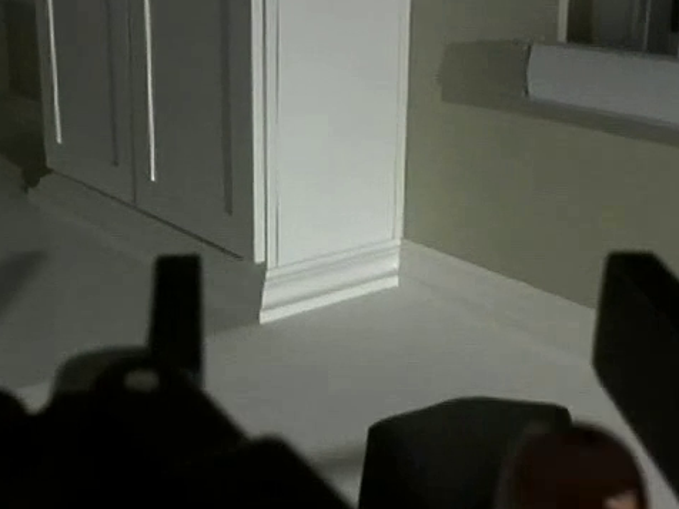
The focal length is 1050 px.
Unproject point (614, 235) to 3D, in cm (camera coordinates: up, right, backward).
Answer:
(3.1, 42.2, -169.4)

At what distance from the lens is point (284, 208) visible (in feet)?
5.849

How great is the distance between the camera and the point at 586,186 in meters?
1.707

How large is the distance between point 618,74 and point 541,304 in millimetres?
417

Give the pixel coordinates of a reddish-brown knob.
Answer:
(571, 481)

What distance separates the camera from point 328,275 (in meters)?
1.869

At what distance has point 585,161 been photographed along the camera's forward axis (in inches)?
66.72

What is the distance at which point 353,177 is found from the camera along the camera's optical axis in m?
1.863

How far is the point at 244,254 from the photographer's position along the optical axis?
1.824 m

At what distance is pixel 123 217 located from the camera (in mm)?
2137

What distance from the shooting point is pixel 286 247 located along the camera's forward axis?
5.907ft

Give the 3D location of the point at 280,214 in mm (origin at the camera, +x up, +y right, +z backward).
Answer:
(69, -104, -1781)
